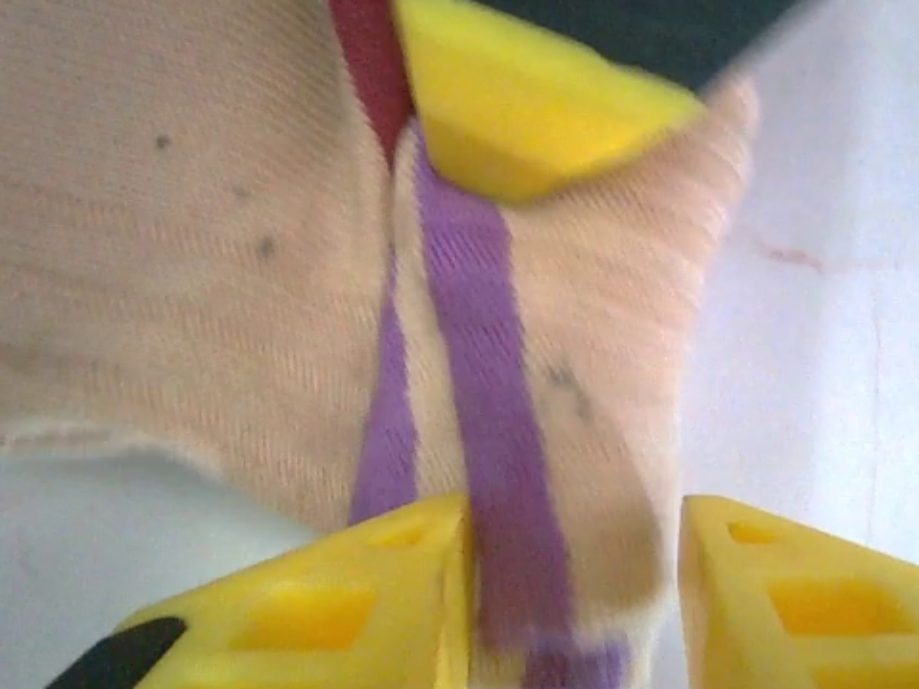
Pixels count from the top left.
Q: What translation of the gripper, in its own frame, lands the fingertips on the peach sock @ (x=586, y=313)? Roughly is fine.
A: About 0 centimetres right, 2 centimetres up and 2 centimetres forward.
